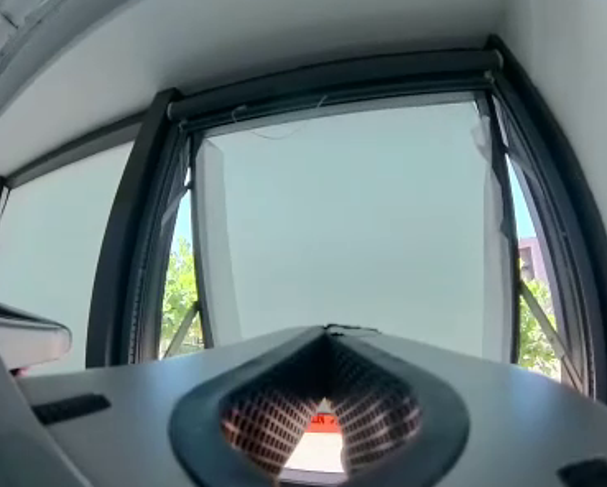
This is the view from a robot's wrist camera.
I need to know which of point column 168, row 221 and point column 209, row 9 is farther from the camera.
point column 168, row 221
I'd like the distance from the camera to point column 430, row 222. Report lengths in metres. Round it.
~0.55m
How far does point column 180, row 68 lie from the point of view of this shot (metres)? Round it.
~0.53m
So is point column 283, row 96 further from the camera than 0.2m, would you say? True or false?
true
What is the distance between point column 398, row 208 and point column 430, row 222, measured point to point (metres)? Round it.
~0.08m
